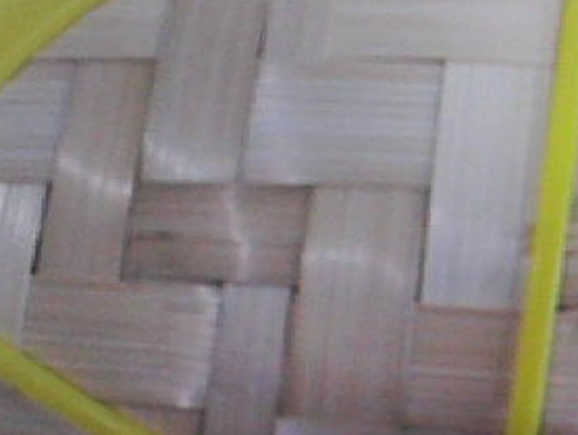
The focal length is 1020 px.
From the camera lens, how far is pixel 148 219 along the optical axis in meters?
0.139

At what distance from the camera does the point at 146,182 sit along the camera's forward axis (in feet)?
0.459

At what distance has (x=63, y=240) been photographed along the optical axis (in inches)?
5.60

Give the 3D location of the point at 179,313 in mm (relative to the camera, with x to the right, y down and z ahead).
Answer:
(-14, 12, 136)

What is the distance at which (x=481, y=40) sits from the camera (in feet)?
0.435

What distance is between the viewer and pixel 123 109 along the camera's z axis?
0.467 feet

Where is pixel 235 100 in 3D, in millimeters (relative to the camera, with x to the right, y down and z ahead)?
(-7, -15, 138)

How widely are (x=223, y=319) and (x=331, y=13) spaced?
0.043 meters

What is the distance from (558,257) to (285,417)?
4.0cm

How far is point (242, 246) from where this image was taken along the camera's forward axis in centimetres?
13.5

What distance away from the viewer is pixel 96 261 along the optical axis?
0.140m

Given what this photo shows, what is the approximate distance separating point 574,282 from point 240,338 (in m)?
0.043

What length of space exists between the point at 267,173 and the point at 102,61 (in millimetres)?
28

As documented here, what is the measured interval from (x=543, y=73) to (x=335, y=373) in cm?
4.7

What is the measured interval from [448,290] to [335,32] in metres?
0.037

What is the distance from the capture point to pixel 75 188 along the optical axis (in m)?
0.143

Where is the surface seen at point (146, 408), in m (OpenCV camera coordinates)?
(-0.018, 0.025, 0.136)

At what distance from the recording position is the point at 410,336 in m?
0.129
